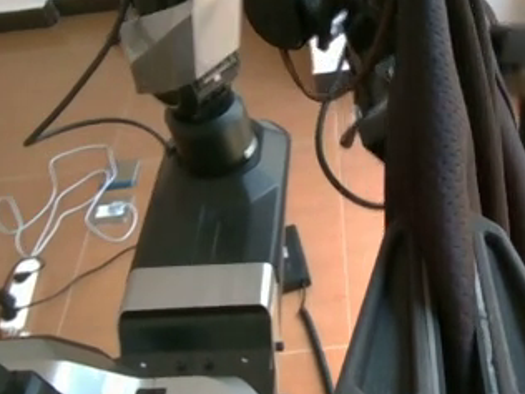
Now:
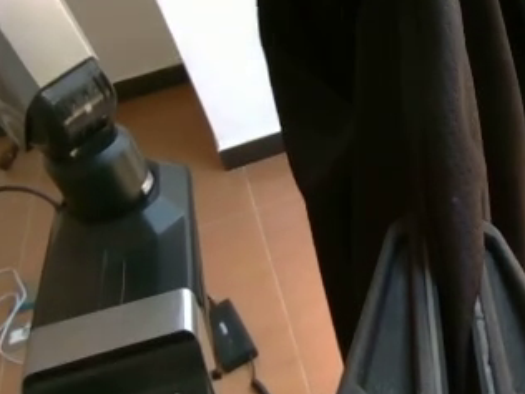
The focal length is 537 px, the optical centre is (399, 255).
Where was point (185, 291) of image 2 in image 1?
[266, 265]
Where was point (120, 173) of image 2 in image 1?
[230, 137]
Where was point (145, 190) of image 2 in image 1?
[247, 155]
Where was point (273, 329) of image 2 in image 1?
[329, 264]
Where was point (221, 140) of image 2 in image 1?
[318, 63]
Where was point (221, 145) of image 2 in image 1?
[317, 68]
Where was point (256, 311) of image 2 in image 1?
[318, 242]
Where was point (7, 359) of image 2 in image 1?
[92, 231]
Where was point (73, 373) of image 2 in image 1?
[162, 318]
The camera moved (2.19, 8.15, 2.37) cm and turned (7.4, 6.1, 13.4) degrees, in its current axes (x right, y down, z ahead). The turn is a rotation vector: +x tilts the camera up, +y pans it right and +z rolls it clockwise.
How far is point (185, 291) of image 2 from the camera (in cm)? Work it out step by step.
Match in image 1: (266, 265)
Lens distortion: small
Without the rotation = (266, 265) rotated by (-7.4, -6.1, -13.4) degrees = (216, 375)
Parallax in y = 375 - 291 = 84 px
Pixels from centre = 375 - 255 = 120 px
Depth = (focal length * move down - pixels from centre * move ahead) / parallax = (537 * 8.15 - 120 * 2.37) / 84 = (4376.55 - 284.4) / 84 = 4092.15 / 84 = 48.7 cm
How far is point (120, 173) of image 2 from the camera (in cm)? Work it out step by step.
Match in image 1: (230, 137)
Lens distortion: small
Without the rotation = (230, 137) rotated by (-7.4, -6.1, -13.4) degrees = (153, 254)
Parallax in y = 254 - 173 = 81 px
Pixels from centre = 254 - 255 = -1 px
Depth = (focal length * move down - pixels from centre * move ahead) / parallax = (537 * 8.15 - (-1) * 2.37) / 81 = (4376.55 - (-2.37)) / 81 = 4378.92 / 81 = 54.1 cm
